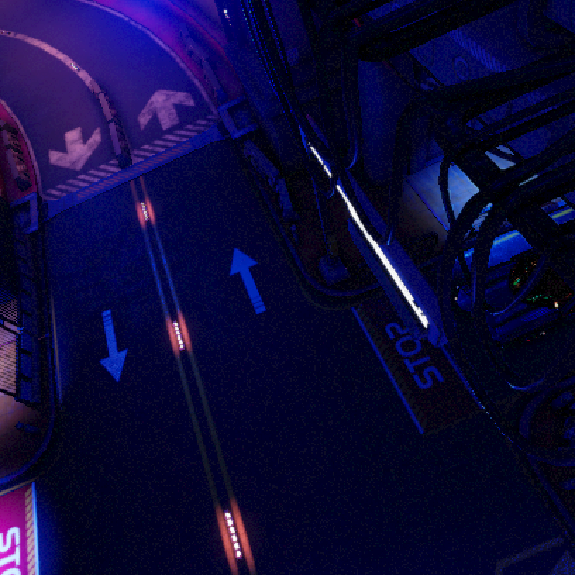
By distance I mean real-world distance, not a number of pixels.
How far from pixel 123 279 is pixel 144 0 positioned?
20.9 meters

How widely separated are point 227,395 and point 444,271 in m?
13.3

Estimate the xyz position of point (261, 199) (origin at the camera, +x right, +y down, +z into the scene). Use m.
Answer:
(-1.13, -3.66, 18.11)

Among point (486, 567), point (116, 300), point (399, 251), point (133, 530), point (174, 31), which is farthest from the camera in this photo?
point (174, 31)

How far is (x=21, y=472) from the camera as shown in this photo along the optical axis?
14709mm

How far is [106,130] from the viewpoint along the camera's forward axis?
21.8 meters

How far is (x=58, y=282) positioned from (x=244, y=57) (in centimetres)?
1184

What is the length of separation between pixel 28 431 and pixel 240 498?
7.34 metres

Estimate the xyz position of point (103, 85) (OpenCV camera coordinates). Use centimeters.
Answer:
(-1060, -1167, 2358)

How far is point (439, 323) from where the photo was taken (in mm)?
7230

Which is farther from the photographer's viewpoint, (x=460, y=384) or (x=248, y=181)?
(x=248, y=181)

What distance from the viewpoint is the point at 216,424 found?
14626mm

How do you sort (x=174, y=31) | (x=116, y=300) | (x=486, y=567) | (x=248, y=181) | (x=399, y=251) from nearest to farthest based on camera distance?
(x=399, y=251) → (x=486, y=567) → (x=116, y=300) → (x=248, y=181) → (x=174, y=31)

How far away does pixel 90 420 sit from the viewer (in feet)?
50.2

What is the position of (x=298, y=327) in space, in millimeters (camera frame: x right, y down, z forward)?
(252, 1242, 15562)

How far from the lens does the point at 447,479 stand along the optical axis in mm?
13175

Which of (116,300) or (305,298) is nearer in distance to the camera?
(305,298)

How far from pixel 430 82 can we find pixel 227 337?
10.7m

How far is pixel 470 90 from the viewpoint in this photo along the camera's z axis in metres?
2.11

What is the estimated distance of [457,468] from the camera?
43.5ft

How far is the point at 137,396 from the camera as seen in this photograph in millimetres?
15409

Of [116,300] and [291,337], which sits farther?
[116,300]

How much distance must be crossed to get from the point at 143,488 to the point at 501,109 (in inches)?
543
